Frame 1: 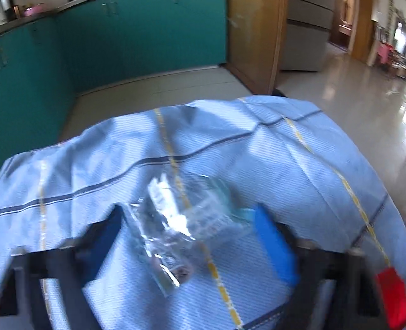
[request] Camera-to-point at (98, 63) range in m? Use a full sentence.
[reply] The point at (98, 63) appears at a camera distance of 1.15 m.
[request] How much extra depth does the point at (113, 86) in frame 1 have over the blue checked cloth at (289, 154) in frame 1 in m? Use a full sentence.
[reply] With the blue checked cloth at (289, 154) in frame 1 set to zero depth, the point at (113, 86) in frame 1 sits at 1.14 m.
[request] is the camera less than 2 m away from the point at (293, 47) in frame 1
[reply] yes
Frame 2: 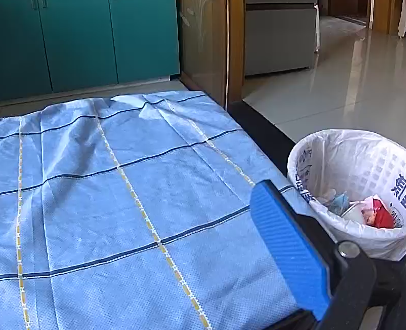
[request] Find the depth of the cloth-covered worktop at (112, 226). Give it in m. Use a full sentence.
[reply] From the lens, the cloth-covered worktop at (112, 226) is about 0.37 m away.
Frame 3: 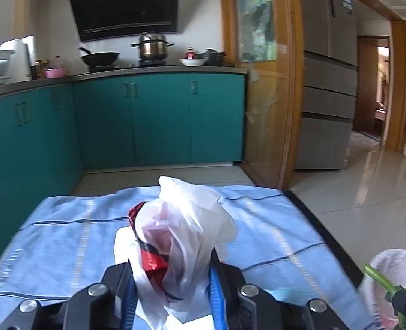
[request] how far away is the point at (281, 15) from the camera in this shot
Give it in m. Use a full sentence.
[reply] The camera depth at the point at (281, 15) is 1.07 m.
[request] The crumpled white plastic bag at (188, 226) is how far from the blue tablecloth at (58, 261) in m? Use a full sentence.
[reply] The segment joining the blue tablecloth at (58, 261) and the crumpled white plastic bag at (188, 226) has a length of 0.29 m.
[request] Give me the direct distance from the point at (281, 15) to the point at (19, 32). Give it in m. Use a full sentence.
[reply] The distance separating the point at (281, 15) and the point at (19, 32) is roughly 1.93 m.
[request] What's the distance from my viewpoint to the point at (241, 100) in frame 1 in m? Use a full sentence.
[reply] From where the picture was taken, the point at (241, 100) in frame 1 is about 0.27 m away.
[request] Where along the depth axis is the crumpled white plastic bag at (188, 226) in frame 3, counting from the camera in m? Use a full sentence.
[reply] The crumpled white plastic bag at (188, 226) in frame 3 sits 0.10 m from the camera.
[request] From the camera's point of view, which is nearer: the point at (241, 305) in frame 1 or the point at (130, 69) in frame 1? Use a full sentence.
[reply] Comparing how far the point at (241, 305) in frame 1 and the point at (130, 69) in frame 1 are from the camera, the nearer is the point at (241, 305) in frame 1.
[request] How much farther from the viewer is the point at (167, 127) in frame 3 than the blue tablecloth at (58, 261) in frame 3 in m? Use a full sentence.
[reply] Depth-wise, the point at (167, 127) in frame 3 exceeds the blue tablecloth at (58, 261) in frame 3 by 1.44 m.
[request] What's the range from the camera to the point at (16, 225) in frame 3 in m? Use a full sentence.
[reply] Looking through the camera, the point at (16, 225) in frame 3 is about 0.68 m away.
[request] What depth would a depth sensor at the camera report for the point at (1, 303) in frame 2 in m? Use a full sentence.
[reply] The estimated depth of the point at (1, 303) in frame 2 from the camera is 0.26 m.
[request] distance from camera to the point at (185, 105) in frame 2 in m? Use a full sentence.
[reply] The point at (185, 105) in frame 2 is at a depth of 0.65 m.
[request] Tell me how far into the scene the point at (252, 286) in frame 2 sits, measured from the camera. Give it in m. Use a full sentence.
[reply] The point at (252, 286) in frame 2 appears at a camera distance of 0.31 m.
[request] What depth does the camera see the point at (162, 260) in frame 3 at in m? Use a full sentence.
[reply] Relative to the camera, the point at (162, 260) in frame 3 sits at a depth of 0.09 m.
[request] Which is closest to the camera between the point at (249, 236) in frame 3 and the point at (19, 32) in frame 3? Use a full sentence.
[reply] In the comparison between the point at (249, 236) in frame 3 and the point at (19, 32) in frame 3, the closer to the camera is the point at (249, 236) in frame 3.
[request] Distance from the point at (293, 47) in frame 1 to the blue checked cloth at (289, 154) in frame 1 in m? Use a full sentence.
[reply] The blue checked cloth at (289, 154) in frame 1 and the point at (293, 47) in frame 1 are 1.66 m apart.
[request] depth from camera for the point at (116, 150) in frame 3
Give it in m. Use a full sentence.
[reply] The point at (116, 150) in frame 3 has a depth from the camera of 1.70 m.
